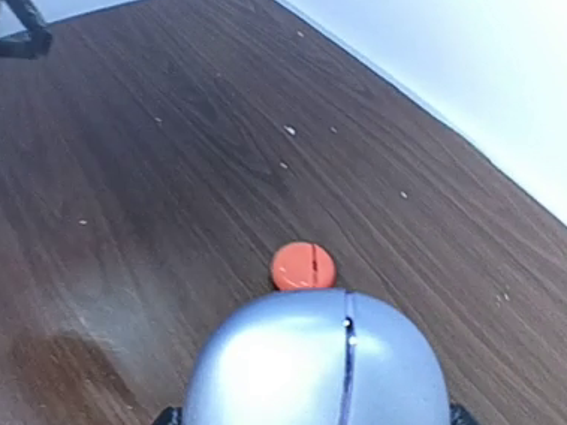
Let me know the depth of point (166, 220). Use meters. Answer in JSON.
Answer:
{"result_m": 0.438}
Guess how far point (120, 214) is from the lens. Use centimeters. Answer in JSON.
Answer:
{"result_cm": 43.4}
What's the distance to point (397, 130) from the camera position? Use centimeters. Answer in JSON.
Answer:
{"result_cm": 56.4}
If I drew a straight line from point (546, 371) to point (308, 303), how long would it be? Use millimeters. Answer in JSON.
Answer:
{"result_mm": 387}
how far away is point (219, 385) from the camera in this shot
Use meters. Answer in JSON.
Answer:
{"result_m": 0.079}
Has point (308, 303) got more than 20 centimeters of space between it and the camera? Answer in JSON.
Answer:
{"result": false}
